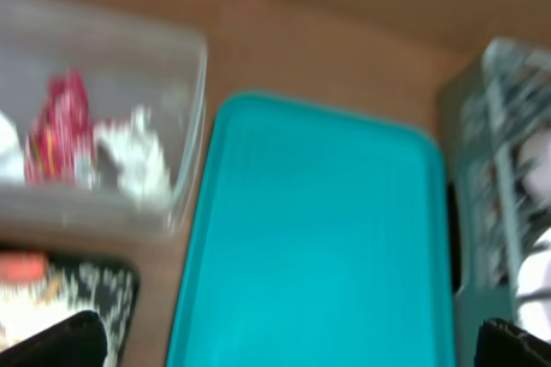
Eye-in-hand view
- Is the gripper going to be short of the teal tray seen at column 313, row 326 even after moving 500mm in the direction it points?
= no
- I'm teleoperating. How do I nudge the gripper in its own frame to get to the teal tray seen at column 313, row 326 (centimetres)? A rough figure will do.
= right 2, down 24, forward 24
